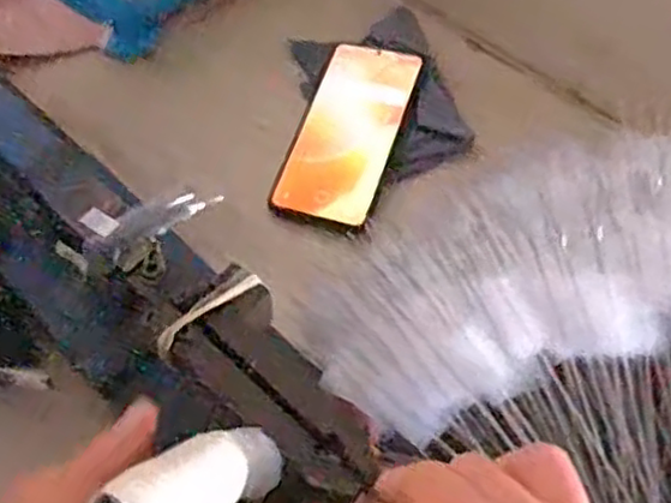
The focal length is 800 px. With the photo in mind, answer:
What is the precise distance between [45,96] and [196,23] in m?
0.148

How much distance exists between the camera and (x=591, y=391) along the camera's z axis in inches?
16.15

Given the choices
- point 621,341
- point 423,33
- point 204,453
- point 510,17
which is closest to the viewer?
point 204,453

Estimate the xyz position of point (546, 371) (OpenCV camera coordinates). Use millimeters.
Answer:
(101, 57, 408)

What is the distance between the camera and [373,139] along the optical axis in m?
0.594

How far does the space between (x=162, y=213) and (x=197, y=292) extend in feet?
0.158

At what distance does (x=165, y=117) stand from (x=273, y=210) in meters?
0.185

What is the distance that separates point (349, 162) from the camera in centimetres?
58.9

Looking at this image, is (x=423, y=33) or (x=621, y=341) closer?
(x=621, y=341)

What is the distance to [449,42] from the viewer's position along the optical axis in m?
0.673

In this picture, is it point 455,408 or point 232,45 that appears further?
point 232,45

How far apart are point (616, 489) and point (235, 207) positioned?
29.4 cm

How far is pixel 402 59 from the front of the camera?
629 mm

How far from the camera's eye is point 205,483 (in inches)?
10.41

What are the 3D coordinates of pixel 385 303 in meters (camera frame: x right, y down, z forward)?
(0.027, 0.028, 0.450)

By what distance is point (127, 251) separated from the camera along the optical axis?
15.10 inches

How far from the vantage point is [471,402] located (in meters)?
0.416

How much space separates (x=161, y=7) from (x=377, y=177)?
0.808ft

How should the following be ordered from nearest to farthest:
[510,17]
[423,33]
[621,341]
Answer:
[621,341], [423,33], [510,17]

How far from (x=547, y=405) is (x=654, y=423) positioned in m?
0.052

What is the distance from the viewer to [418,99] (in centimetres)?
61.5

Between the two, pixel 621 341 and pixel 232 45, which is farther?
pixel 232 45

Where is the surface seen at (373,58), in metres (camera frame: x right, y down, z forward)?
(0.030, -0.153, 0.626)
